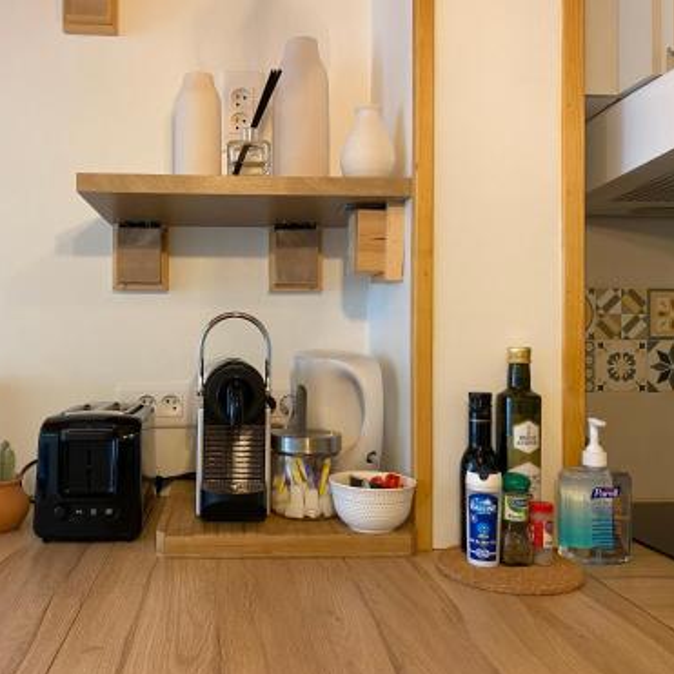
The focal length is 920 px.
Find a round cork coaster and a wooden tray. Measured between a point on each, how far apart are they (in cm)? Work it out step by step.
Round cork coaster: at (513, 574), depth ≈ 119.1 cm
Wooden tray: at (267, 535), depth ≈ 129.3 cm
Difference in the image plane ≈ 31.8 cm
Depth difference = 129.3 - 119.1 = 10.2 cm
Distance = √(difference in the image plane² + depth difference²) = √(31.8² + 10.2²) = 33.4 cm
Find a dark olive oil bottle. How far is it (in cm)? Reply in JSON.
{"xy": [476, 453], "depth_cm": 125.2}
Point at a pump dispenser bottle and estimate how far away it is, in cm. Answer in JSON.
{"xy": [594, 507], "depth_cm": 124.7}
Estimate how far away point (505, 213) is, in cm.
132.0
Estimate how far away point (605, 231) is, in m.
1.706
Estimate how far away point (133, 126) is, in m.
1.600
